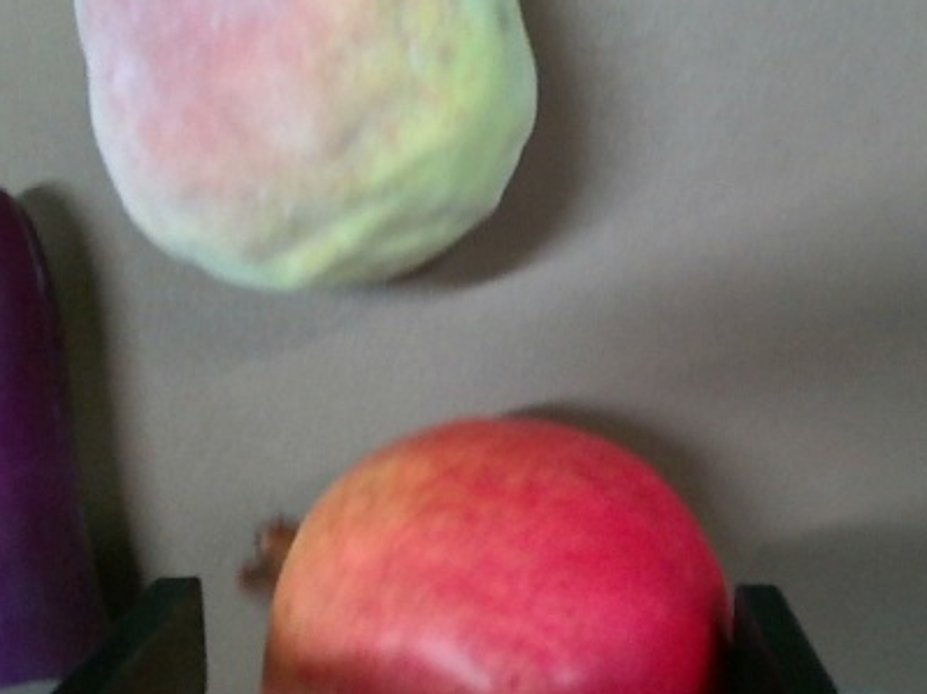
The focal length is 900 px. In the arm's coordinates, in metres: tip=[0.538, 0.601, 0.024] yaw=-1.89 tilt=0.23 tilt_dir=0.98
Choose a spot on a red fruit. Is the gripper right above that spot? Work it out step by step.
Red fruit: at (496, 620)
Where the gripper would land: (476, 602)
Gap right in the picture ≈ 0.013 m
Gap up in the picture ≈ 0.014 m
Picture right, in the arm's axes = (cos(yaw), sin(yaw)) = (cos(-1.89), sin(-1.89)) = (-0.314, -0.949)
Picture up, in the arm's axes = (-sin(yaw), cos(yaw)) = (0.949, -0.314)
Move = gap right × picture right + gap up × picture up = 0.013 × (-0.314, -0.949) + 0.014 × (0.949, -0.314) = (0.009, -0.017) m
Goal = tip + move = (0.538, 0.601) + (0.009, -0.017) = (0.547, 0.584) m
Distance to move = √(0.009² + (-0.017)²) = 0.019 m
Lined up (within 0.02 m)? 0.019 < 0.02, so yes
